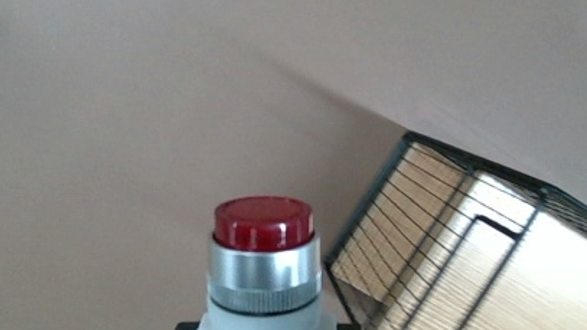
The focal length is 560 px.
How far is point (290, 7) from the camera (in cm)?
51.2
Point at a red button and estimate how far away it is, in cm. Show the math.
Position in the image: (261, 222)
Edge pixels: (215, 224), (312, 224)
Apparent size = 312 - 215 = 97 px
Physical size ≈ 2.3 cm
Distance from the camera = focal length * physical size / apparent size = 560 * 2.3 / 97 = 13.3 cm
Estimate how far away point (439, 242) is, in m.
0.385
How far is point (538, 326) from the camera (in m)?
0.419
